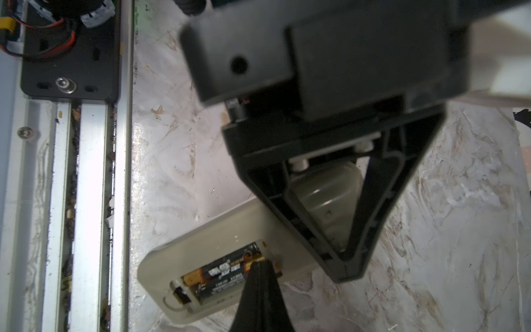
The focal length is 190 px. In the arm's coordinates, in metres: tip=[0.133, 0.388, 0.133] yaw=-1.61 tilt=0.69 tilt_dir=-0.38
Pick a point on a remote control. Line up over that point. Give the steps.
Remote control: pixel (218, 238)
Going straight down, the gripper lands at: (230, 231)
Offset right in the image ~ -0.020 m
Offset up in the image ~ 0.015 m, after correcting for the viewing angle (in raw pixels, the point is below the landing spot)
Image right, in the arm's axes = (cos(yaw), sin(yaw)) = (cos(-1.61), sin(-1.61)) = (-0.039, -0.999)
Image up, in the arm's axes = (-sin(yaw), cos(yaw)) = (0.999, -0.039)
Move = offset right * image right + offset up * image up = -0.020 * (-0.039, -0.999) + 0.015 * (0.999, -0.039) = (0.016, 0.019) m
Goal = tip + move = (0.133, 0.388) + (0.016, 0.019) = (0.149, 0.407) m
Distance to move = sqrt(0.016**2 + 0.019**2) = 0.025 m
Already lined up (within 0.02 m)? 0.025 >= 0.02, so no
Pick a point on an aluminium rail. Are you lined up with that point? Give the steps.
Aluminium rail: pixel (89, 201)
Going straight down, the gripper lands at: (230, 231)
Offset right in the image ~ -0.133 m
Offset up in the image ~ 0.033 m
Image right, in the arm's axes = (cos(yaw), sin(yaw)) = (cos(-1.61), sin(-1.61)) = (-0.039, -0.999)
Image up, in the arm's axes = (-sin(yaw), cos(yaw)) = (0.999, -0.039)
Move = offset right * image right + offset up * image up = -0.133 * (-0.039, -0.999) + 0.033 * (0.999, -0.039) = (0.038, 0.132) m
Goal = tip + move = (0.133, 0.388) + (0.038, 0.132) = (0.171, 0.520) m
Distance to move = sqrt(0.038**2 + 0.132**2) = 0.137 m
Lined up (within 0.02 m)? 0.137 >= 0.02, so no
